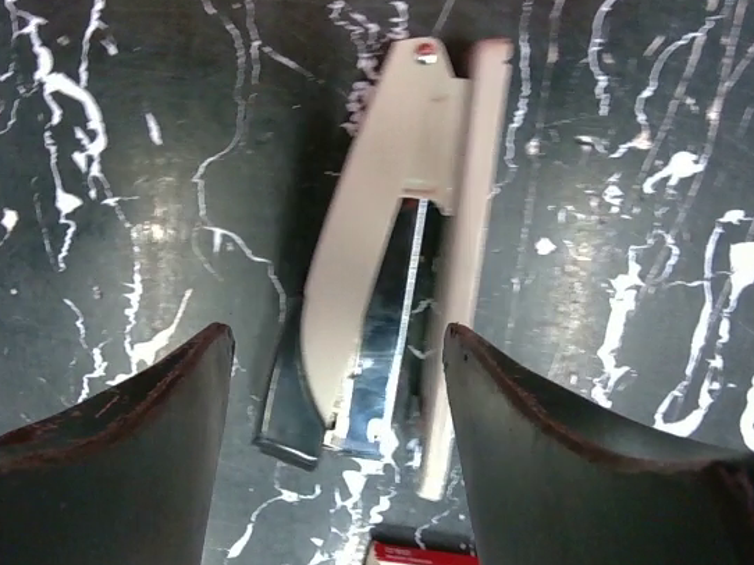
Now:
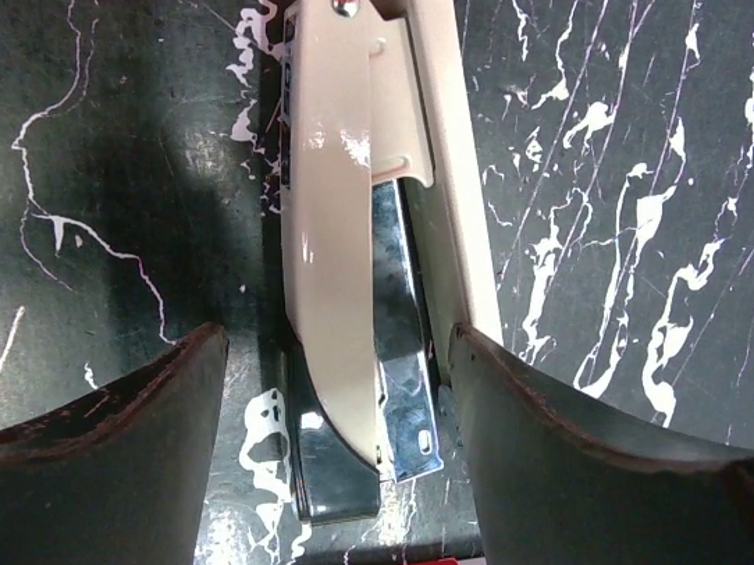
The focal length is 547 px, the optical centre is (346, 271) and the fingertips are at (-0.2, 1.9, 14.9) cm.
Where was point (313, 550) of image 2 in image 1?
[390, 520]
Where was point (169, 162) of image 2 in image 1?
[295, 193]
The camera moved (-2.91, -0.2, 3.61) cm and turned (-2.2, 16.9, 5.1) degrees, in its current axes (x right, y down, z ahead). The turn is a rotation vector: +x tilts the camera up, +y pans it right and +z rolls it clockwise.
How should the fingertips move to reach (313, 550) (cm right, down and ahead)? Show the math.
In image 1: (390, 520)
Lens distortion: small
With the camera's turn undone = (390, 520) rotated by (2.2, -16.9, -5.1) degrees = (249, 501)
Parallax in x = 249 − 313 = -64 px
Pixels from centre = 249 − 346 = -97 px
Depth = (focal length × move right − pixels from centre × move ahead) / parallax = (547 × (-2.91) − (-97) × 3.61) / (-64) = (-1591.77 − (-350.17)) / (-64) = -1241.6 / (-64) = 19.4 cm
Right of the camera = (x − centre x) × depth / focal length = (313 − 346) × 19.4 / 547 = -1.2 cm
Down from the camera = (y − centre y) × depth / focal length = (550 − 271) × 19.4 / 547 = 9.9 cm
Offset = (right, down, depth) − fingertips = (-1.2, 9.9, 19.4) − (-0.2, 1.9, 14.9) = (-1.0, 8.0, 4.5) cm
Between the fingers? no
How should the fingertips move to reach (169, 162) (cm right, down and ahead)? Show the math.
In image 1: (295, 193)
Lens distortion: small
With the camera's turn undone = (295, 193) rotated by (2.2, -16.9, -5.1) degrees = (113, 177)
Parallax in x = 113 − 169 = -56 px
Pixels from centre = 113 − 346 = -233 px
Depth = (focal length × move right − pixels from centre × move ahead) / parallax = (547 × (-2.91) − (-233) × 3.61) / (-56) = (-1591.77 − (-841.13)) / (-56) = -750.64 / (-56) = 13.4 cm
Right of the camera = (x − centre x) × depth / focal length = (169 − 346) × 13.4 / 547 = -4.3 cm
Down from the camera = (y − centre y) × depth / focal length = (162 − 271) × 13.4 / 547 = -2.7 cm
Offset = (right, down, depth) − fingertips = (-4.3, -2.7, 13.4) − (-0.2, 1.9, 14.9) = (-4.1, -4.6, -1.5) cm
Between the fingers? no
